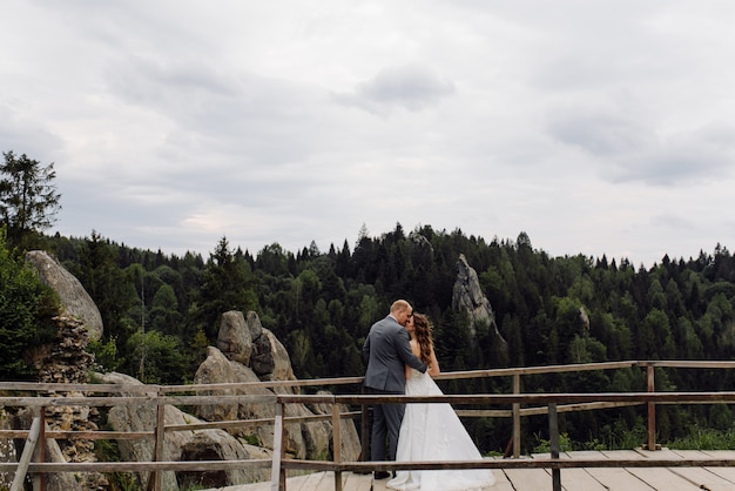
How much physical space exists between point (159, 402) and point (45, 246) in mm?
37329

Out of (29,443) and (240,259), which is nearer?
(29,443)

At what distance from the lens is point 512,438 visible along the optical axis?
332 inches

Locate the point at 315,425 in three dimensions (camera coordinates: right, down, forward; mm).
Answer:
(-2431, 8385, 35562)

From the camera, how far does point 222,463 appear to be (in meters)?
5.89

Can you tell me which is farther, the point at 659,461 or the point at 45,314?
the point at 45,314

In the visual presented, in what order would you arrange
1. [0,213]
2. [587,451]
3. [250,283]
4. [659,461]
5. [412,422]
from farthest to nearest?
1. [250,283]
2. [0,213]
3. [587,451]
4. [412,422]
5. [659,461]

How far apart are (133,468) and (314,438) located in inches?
1202

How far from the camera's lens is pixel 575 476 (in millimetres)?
7930

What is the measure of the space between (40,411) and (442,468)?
314cm

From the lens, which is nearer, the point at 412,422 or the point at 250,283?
the point at 412,422

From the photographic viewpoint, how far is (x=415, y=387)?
26.1 feet

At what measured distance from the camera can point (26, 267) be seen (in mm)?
21719

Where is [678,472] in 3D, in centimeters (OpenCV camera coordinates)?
(332, 243, 817)

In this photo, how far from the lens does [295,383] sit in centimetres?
794

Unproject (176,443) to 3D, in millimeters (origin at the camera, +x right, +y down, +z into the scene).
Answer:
(-4489, 4655, 17984)

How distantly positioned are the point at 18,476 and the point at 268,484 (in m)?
3.03

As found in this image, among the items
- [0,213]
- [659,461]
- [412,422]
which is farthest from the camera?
[0,213]

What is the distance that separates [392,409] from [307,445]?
2872 centimetres

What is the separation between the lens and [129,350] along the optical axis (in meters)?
52.8

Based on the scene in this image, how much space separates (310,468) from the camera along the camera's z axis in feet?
19.7

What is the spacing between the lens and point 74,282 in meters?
26.4

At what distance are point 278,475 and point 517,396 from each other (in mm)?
1936
